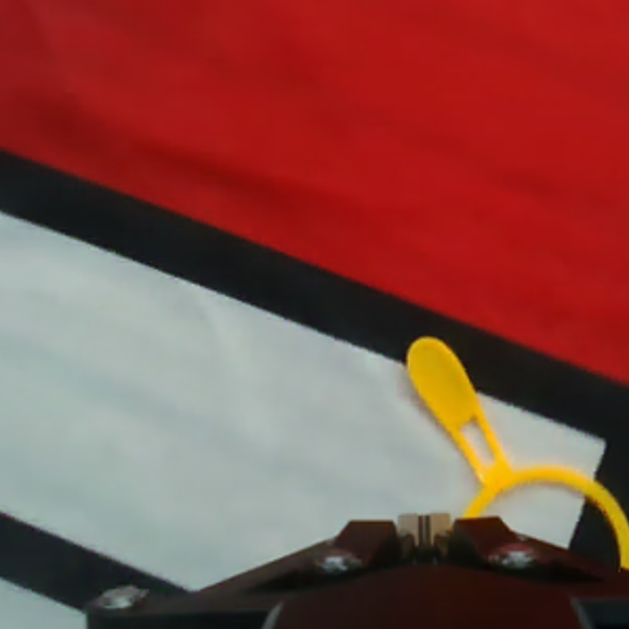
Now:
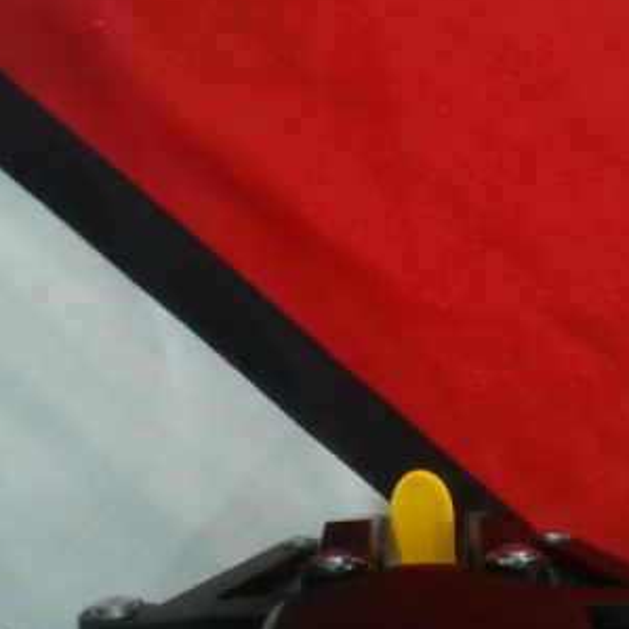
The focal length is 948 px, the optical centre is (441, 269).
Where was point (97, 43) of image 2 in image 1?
[75, 104]
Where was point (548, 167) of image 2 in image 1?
[446, 67]
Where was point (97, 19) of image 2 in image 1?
[69, 86]
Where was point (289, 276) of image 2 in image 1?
[280, 225]
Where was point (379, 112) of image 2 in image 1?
[303, 74]
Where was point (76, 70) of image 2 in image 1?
[67, 130]
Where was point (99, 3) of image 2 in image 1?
[66, 73]
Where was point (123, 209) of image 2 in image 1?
[138, 221]
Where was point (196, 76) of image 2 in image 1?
[157, 100]
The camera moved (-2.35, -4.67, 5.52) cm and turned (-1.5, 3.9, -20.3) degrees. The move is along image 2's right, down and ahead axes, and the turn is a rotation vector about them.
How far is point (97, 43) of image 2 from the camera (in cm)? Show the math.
Same point in image 1: (75, 104)
Lens distortion: small
With the camera's turn undone = (75, 104) rotated by (1.5, -3.9, 20.3) degrees = (86, -58)
Shift in y = -58 - 43 = -101 px
Pixels from centre = -58 - 269 = -327 px
Depth = (focal length * move down - pixels from centre * move ahead) / shift = (948 * (-4.67) - (-327) * 5.52) / (-101) = (-4427.16 - (-1805.04)) / (-101) = -2622.12 / (-101) = 26.0 cm
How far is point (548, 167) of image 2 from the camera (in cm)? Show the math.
Same point in image 1: (446, 67)
Lens distortion: small
With the camera's turn undone = (446, 67) rotated by (1.5, -3.9, 20.3) degrees = (457, 45)
Shift in y = 45 - 167 = -122 px
Pixels from centre = 45 - 269 = -224 px
Depth = (focal length * move down - pixels from centre * move ahead) / shift = (948 * (-4.67) - (-224) * 5.52) / (-122) = (-4427.16 - (-1236.48)) / (-122) = -3190.68 / (-122) = 26.2 cm
